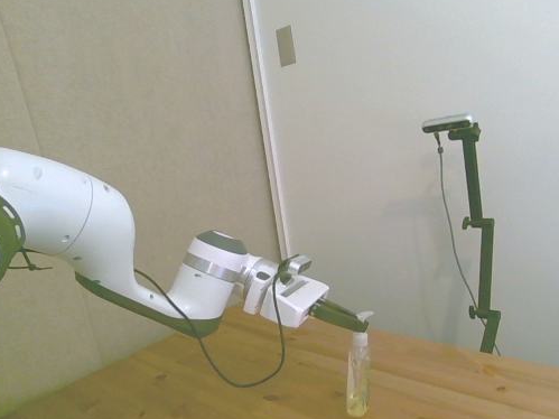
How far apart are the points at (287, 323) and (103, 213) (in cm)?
32.0
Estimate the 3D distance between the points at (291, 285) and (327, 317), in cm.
9.5
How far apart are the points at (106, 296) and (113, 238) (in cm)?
9.1
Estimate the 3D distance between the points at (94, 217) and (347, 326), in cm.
44.2
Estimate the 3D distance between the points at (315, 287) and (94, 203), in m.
0.435
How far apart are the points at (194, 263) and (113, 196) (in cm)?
18.9
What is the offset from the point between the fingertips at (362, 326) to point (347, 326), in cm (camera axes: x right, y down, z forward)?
-2.6, -0.1, -0.5
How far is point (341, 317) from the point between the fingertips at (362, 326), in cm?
4.2
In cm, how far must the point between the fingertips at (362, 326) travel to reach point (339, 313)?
4.7
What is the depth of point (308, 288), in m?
0.832
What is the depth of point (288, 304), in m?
0.714
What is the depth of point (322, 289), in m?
0.853
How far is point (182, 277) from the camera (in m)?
0.723
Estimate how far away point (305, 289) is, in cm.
81.9
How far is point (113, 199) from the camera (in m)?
0.559
